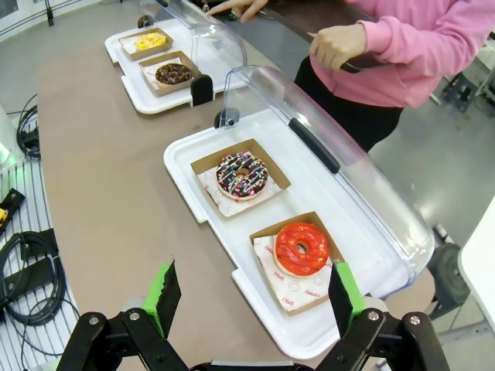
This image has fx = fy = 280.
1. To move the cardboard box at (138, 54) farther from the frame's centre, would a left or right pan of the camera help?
right
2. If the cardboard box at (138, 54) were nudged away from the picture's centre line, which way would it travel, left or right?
left
